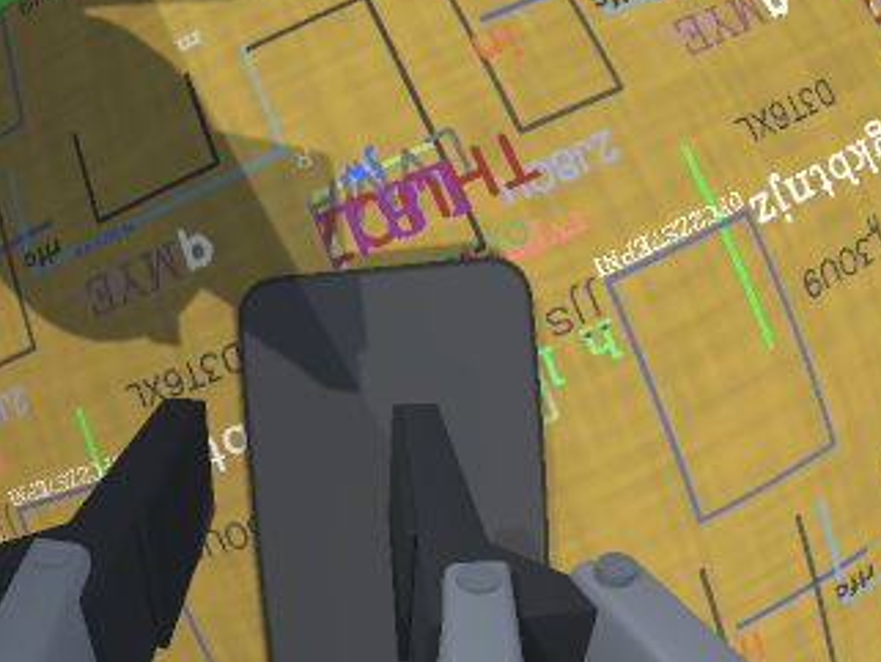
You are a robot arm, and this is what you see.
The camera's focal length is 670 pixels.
Input: Looking at this frame, how far are the fingertips from point (316, 64)?
Output: Approximately 10.4 centimetres.
Input: Left or right of the gripper: point (17, 380)?
Output: Going by the photo, left.
Input: If the gripper moves 7 centimetres in the direction it points, is it still short of the phone @ (336, 457), or not?
Output: Nope
